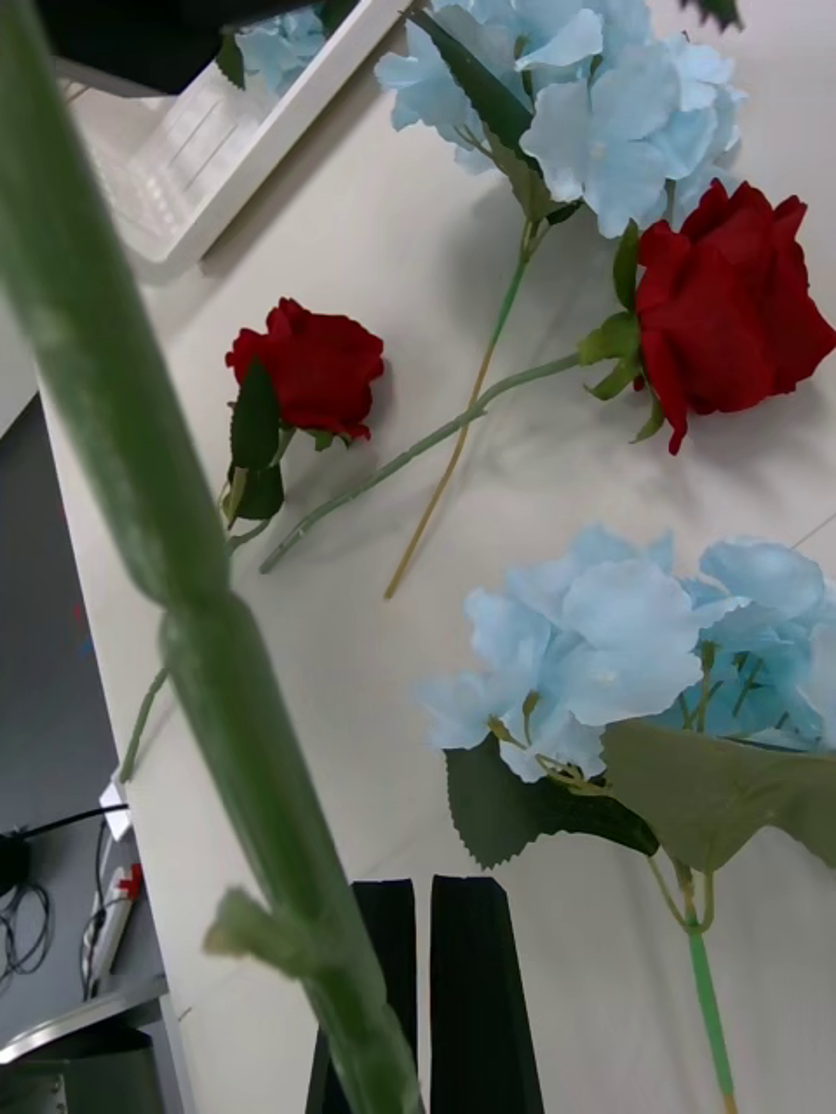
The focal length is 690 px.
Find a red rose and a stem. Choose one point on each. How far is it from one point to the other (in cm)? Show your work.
Red rose: pixel (730, 307), depth ≈ 22.0 cm
Stem: pixel (479, 408), depth ≈ 34.3 cm
Gap across the image ≈ 6.9 cm
Depth gap = 34.3 - 22.0 = 12.3 cm
Total distance = √(gap across the image² + depth gap²) = √(6.9² + 12.3²) = 14.1 cm
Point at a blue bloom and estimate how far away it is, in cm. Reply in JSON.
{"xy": [279, 53], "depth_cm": 51.3}
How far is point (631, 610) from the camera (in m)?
0.172
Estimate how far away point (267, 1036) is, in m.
0.312
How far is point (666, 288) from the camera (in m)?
0.238
